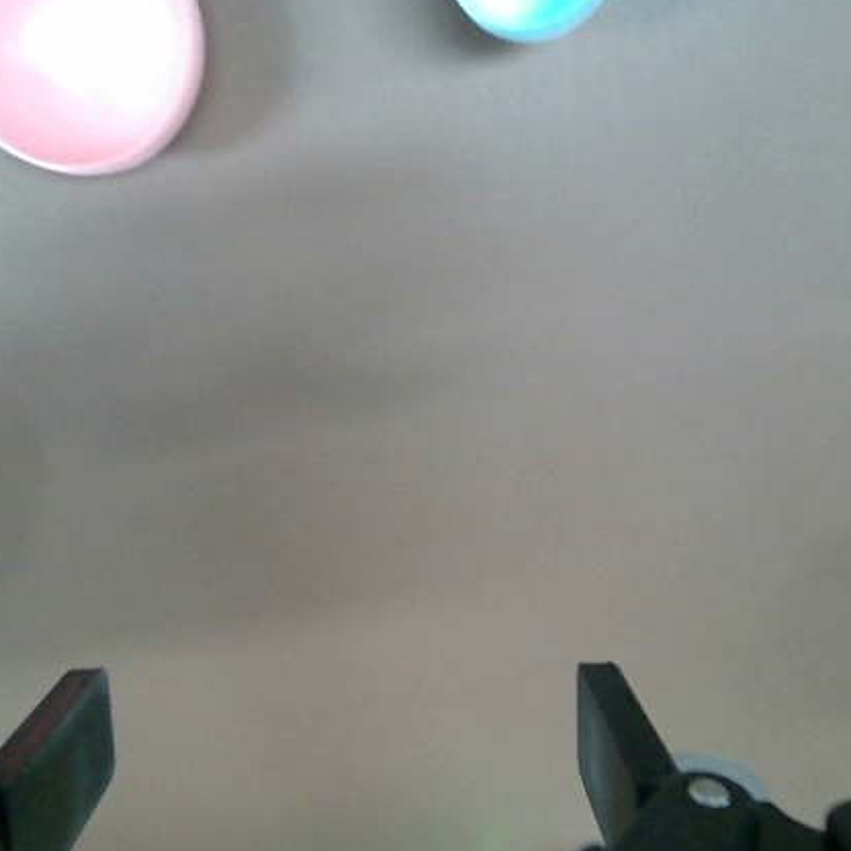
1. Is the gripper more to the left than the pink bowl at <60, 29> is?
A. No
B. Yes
A
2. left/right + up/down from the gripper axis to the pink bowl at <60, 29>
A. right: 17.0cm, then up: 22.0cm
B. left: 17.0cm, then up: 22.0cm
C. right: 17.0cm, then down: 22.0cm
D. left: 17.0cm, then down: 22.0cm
B
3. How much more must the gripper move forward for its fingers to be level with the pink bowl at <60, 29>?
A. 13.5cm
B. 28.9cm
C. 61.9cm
B
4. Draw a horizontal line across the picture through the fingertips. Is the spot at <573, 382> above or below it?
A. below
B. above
B
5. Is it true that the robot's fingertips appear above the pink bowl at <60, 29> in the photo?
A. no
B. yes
A
